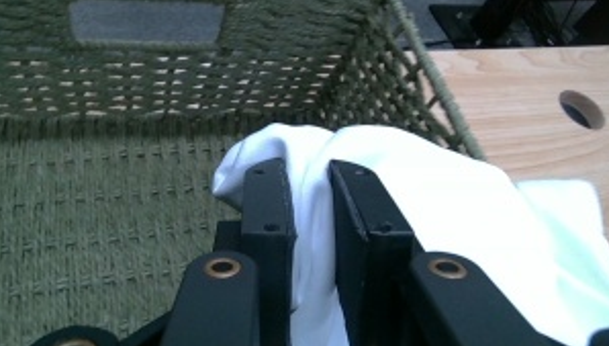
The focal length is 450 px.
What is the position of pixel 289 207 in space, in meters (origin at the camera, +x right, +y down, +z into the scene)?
(-0.003, 0.007, 0.086)

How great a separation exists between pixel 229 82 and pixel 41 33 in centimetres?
11.4

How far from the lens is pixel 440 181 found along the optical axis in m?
0.133

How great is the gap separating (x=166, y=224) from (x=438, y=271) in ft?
0.720

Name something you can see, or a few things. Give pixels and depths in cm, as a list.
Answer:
- white cloth (450,203): 13.0 cm

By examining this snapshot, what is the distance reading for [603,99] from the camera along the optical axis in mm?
482

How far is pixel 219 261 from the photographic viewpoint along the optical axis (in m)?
0.072

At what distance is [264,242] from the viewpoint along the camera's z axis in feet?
0.252

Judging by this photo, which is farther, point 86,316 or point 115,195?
point 115,195

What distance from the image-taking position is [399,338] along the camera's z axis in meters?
0.080

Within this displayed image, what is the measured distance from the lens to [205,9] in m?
1.392

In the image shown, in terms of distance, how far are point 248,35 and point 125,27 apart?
1.162 m

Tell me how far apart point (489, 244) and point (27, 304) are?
22.0 cm

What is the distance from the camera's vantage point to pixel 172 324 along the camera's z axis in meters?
0.058

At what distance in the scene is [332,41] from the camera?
0.943 ft

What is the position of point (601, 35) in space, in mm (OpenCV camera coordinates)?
(885, -410, 1394)

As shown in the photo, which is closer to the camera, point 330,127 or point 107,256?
point 107,256

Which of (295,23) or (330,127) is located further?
(330,127)
